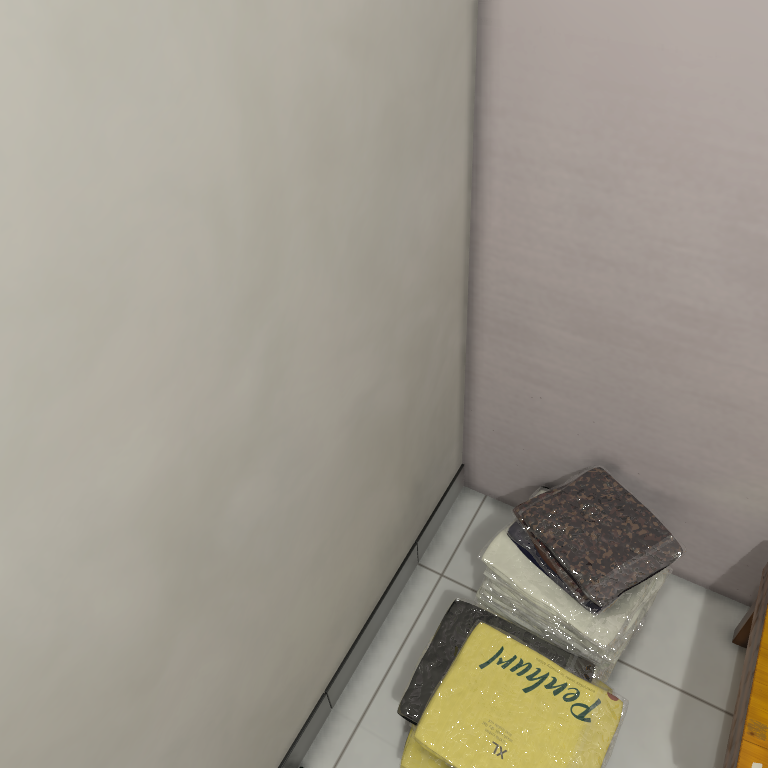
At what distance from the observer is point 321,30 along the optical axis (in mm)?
736

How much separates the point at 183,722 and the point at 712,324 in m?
1.03

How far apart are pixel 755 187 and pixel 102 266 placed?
89.1 centimetres

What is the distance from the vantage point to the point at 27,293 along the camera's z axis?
53.2 centimetres

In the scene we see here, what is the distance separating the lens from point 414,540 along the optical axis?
1.70 m

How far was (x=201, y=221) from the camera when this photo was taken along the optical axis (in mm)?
673

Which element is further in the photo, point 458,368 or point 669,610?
point 669,610

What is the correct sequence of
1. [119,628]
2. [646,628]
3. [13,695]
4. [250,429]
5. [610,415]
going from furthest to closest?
[646,628] > [610,415] > [250,429] > [119,628] > [13,695]

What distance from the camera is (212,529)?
87.7 cm

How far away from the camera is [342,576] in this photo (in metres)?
1.34

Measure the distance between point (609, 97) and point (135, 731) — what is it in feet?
3.51

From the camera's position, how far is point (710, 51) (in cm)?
92.4

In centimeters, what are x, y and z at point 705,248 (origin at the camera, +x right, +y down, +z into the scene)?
(50.4, -21.2, 111.0)

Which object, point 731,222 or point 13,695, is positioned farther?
point 731,222

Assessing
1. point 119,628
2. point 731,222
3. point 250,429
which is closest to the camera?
point 119,628

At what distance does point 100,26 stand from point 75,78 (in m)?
0.04

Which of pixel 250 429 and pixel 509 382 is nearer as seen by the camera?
pixel 250 429

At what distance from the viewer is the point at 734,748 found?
46.44 inches

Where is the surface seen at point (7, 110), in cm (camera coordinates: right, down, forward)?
(-25.1, -18.2, 47.2)

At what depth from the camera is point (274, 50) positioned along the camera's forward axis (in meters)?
0.68

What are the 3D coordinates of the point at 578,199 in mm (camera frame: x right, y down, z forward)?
(320, -304, 1166)

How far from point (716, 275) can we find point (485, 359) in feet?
1.73

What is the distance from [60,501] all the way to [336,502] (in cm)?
60.8
